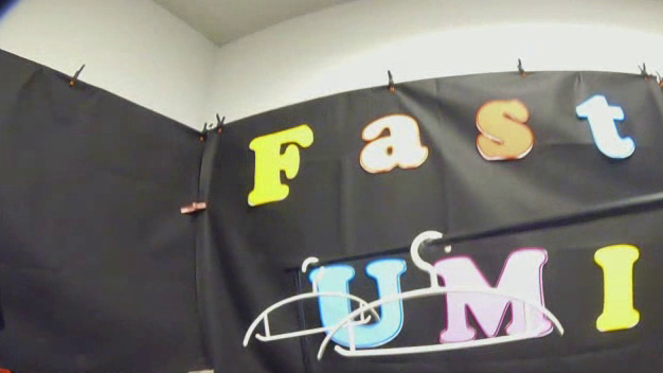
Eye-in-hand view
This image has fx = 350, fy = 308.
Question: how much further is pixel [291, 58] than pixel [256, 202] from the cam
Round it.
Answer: about 0.7 m

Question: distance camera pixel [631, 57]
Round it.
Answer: about 1.2 m

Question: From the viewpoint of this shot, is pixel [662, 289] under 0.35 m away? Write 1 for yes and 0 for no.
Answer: 0

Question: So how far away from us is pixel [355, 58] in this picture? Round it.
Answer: about 1.8 m

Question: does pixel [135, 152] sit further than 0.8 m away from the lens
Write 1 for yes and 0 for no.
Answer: 1

